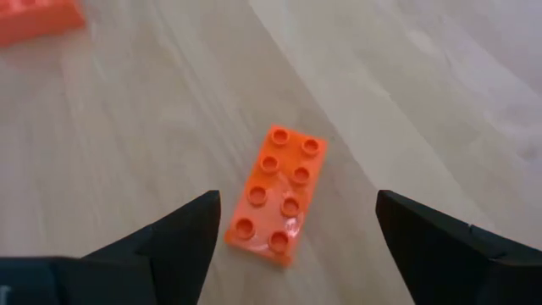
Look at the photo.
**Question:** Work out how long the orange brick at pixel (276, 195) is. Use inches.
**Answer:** 2.6 inches

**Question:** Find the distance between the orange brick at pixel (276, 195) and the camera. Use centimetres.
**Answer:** 13.3 centimetres

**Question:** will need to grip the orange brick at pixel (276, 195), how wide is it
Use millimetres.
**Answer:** 33 millimetres

